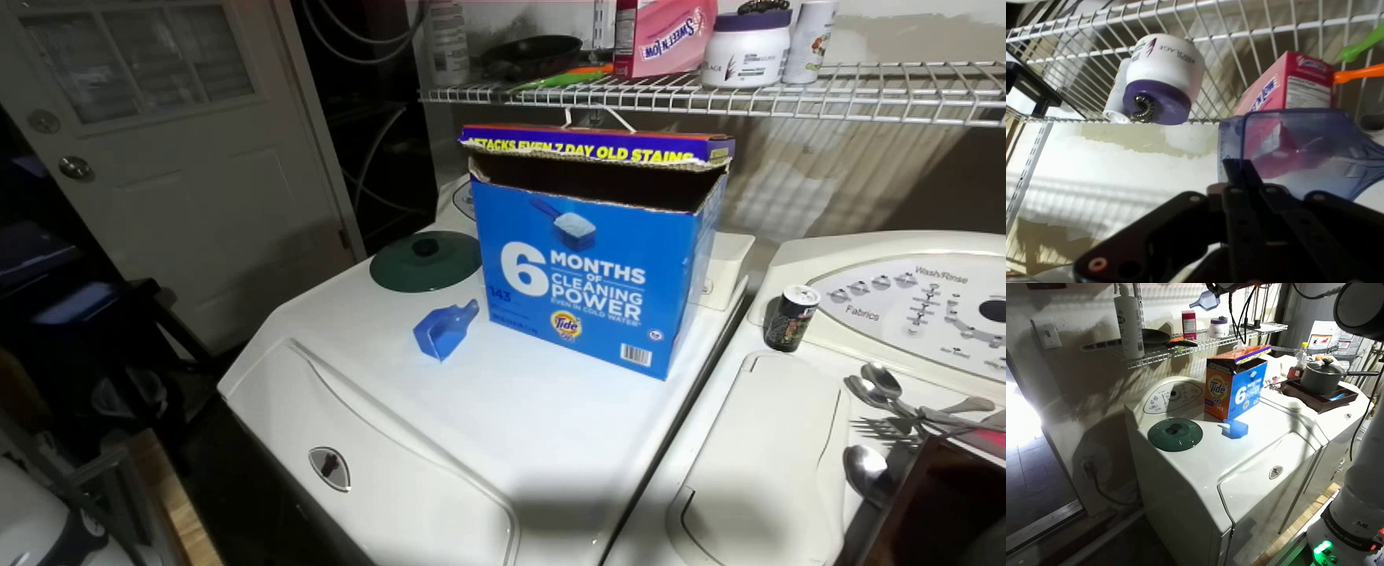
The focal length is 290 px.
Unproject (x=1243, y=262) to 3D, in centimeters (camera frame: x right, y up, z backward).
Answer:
(1.3, -3.2, -7.7)

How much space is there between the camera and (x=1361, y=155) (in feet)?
0.592

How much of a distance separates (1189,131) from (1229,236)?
56.1 centimetres

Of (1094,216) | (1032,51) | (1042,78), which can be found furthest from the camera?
(1094,216)

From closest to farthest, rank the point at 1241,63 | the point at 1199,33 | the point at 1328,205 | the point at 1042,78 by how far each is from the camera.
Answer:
the point at 1328,205 → the point at 1199,33 → the point at 1241,63 → the point at 1042,78

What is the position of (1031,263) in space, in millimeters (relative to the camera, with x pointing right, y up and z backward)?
(-379, -286, -659)

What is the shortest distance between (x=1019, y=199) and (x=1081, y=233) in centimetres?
23.0

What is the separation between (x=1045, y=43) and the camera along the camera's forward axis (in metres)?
0.447

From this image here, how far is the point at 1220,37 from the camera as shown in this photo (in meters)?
0.357

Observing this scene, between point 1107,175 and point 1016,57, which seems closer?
point 1016,57

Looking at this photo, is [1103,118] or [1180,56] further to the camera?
[1103,118]

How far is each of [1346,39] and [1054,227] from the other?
0.688 m

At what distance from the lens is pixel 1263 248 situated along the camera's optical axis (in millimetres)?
86

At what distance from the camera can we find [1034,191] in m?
0.738

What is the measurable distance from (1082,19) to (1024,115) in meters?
0.469

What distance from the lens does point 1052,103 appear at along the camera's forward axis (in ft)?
1.944

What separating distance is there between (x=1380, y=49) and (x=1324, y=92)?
0.260 feet

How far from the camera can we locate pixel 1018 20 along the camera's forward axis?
1.065 metres

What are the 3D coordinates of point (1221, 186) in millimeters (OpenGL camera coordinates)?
(13, -22, -144)

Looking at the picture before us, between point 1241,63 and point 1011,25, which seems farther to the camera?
point 1011,25

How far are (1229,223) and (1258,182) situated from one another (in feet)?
0.151

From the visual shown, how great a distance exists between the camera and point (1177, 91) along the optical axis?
353 millimetres

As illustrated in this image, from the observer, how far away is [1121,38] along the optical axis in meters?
0.401
